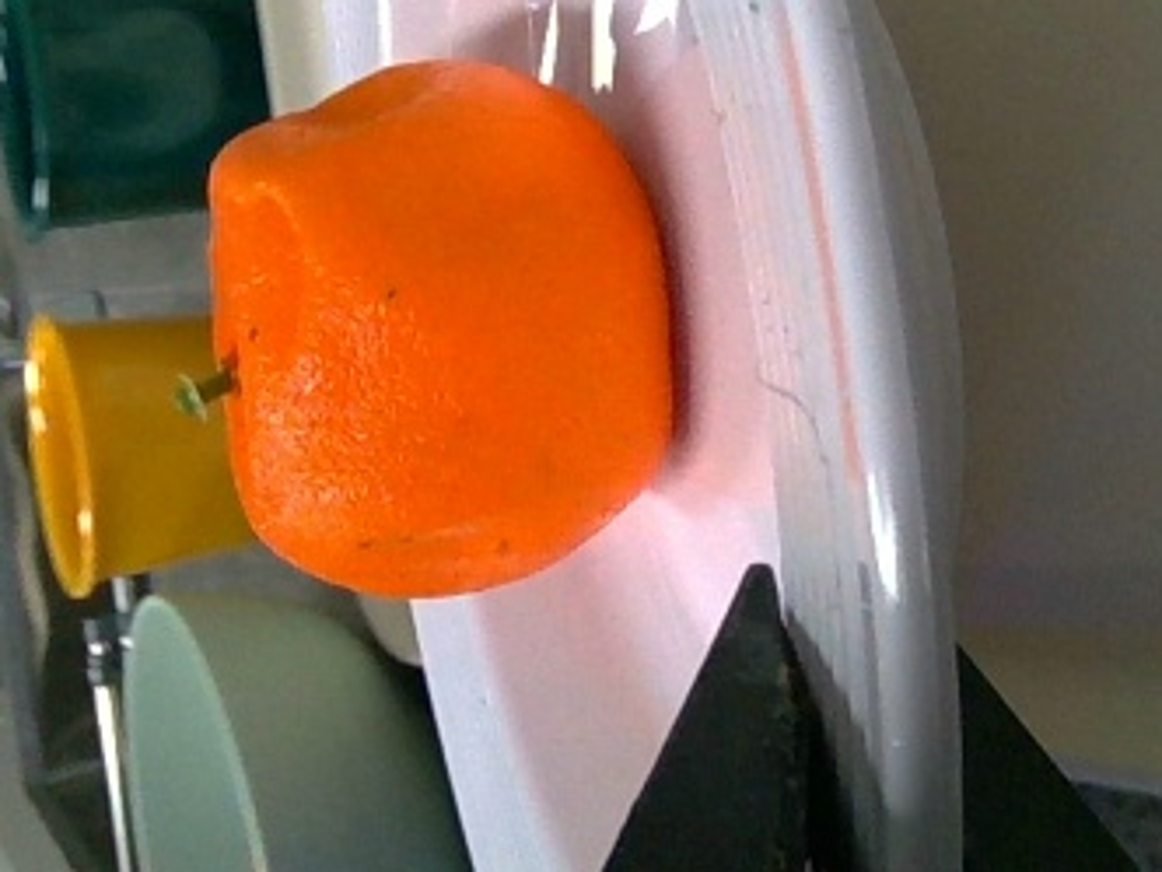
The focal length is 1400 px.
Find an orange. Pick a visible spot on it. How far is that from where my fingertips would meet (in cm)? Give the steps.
Where the fingertips would meet: at (780, 607), depth ≈ 10.0 cm
Orange: at (439, 278), depth ≈ 15.4 cm
Ahead = object depth − fingertip depth = 15.4 − 10.0 = 5.4 cm
Right of the fingertips ≈ -3.3 cm
Down from the fingertips ≈ -2.4 cm
Straight-line distance = √(ahead² + right² + down²) = √(5.4² + (-3.3)² + (-2.4)²) = 6.8 cm
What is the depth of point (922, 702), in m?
0.069
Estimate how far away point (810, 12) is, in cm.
6.4
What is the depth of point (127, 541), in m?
0.354
